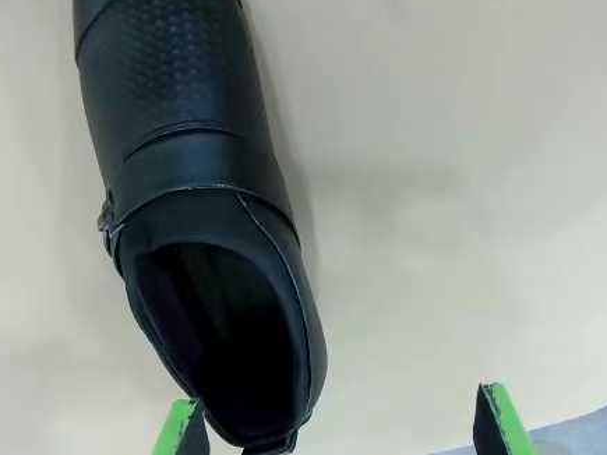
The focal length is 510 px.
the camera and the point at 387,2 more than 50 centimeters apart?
No.
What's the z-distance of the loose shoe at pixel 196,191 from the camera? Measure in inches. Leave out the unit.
6.6
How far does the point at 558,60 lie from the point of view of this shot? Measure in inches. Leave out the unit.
9.6
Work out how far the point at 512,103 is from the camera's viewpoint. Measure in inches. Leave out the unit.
9.9
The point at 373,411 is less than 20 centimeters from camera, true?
No.
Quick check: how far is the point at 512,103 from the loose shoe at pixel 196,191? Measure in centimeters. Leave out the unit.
17.9
